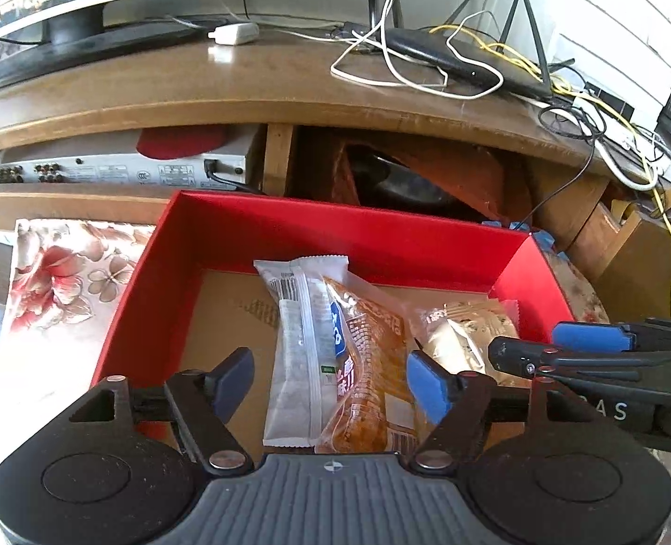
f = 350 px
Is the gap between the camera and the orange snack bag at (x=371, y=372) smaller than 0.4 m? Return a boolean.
true
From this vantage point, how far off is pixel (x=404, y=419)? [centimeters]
Roughly 18.7 cm.
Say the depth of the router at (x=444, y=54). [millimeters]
I'd estimate 337 mm.
